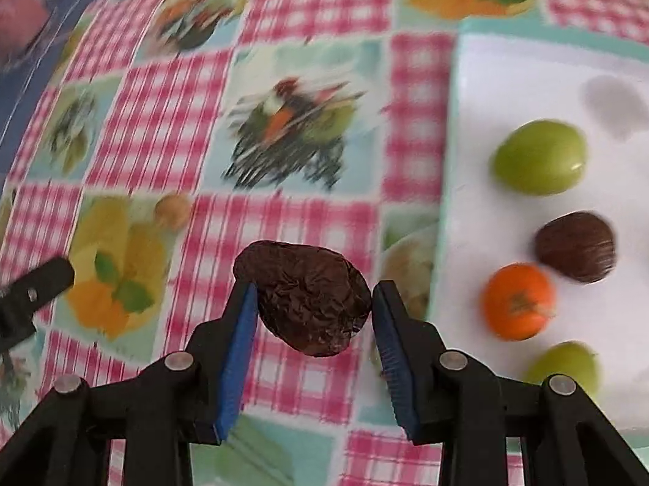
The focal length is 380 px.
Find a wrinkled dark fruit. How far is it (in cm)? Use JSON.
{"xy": [303, 304], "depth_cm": 11.3}
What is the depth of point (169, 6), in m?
0.337
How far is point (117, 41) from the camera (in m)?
0.345
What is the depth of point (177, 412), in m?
0.063
